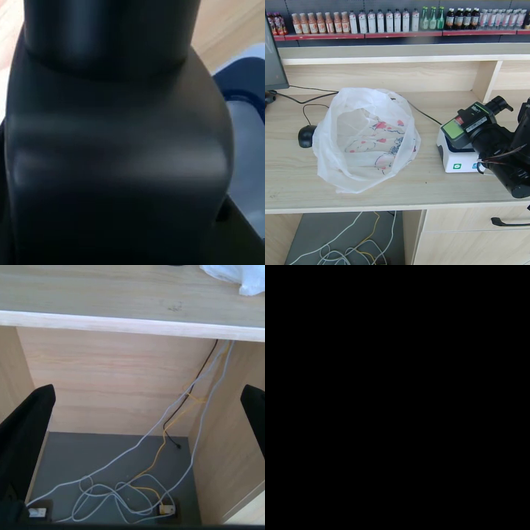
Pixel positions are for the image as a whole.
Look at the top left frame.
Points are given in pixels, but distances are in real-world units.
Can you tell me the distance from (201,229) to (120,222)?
14mm

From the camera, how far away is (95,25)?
5.8 centimetres

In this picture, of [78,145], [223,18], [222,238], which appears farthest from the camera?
[223,18]

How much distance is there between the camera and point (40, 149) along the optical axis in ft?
0.177

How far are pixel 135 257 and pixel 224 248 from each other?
0.070 ft

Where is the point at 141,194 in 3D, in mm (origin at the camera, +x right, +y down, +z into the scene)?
(1, 10, 59)

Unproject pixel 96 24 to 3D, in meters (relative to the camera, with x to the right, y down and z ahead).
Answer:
(-0.006, -0.018, 0.058)

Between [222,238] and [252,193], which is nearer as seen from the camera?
[222,238]

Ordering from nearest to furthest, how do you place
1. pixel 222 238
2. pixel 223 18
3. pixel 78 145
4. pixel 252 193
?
pixel 78 145 < pixel 222 238 < pixel 252 193 < pixel 223 18

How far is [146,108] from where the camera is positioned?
60 millimetres

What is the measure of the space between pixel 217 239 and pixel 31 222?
4.1 centimetres

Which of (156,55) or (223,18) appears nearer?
(156,55)

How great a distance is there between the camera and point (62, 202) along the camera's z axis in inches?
2.26

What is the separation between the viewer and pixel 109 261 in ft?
0.220

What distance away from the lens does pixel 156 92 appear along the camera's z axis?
63 millimetres

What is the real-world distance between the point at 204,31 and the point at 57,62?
0.241 m

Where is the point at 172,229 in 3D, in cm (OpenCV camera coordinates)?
(0.7, 1.7, 6.4)

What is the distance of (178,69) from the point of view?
0.225 ft

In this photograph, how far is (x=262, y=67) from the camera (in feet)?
0.480

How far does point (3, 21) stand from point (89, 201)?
0.477 m

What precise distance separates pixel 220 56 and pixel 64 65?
21.7cm

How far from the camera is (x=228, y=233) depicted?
0.272 feet

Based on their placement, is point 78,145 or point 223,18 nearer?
point 78,145
